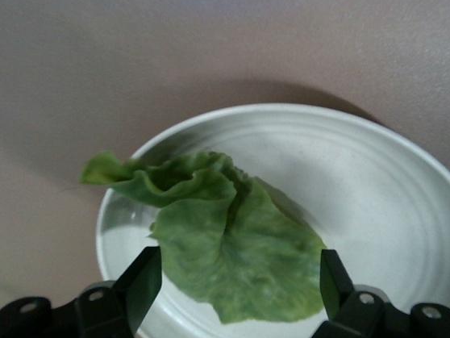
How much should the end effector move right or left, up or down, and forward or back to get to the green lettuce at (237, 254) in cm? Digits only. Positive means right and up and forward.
-0.2, 0.5, 0.5
